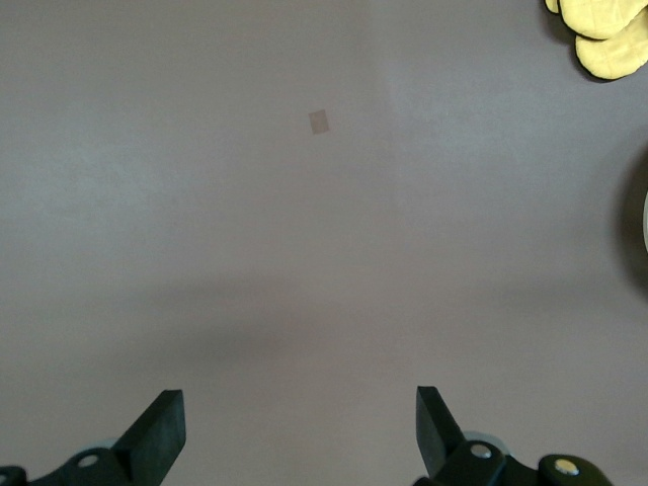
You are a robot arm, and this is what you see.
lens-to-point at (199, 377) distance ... 597 mm
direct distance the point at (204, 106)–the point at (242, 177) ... 110 mm
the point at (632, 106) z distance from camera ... 521 mm
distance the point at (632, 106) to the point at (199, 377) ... 720 mm
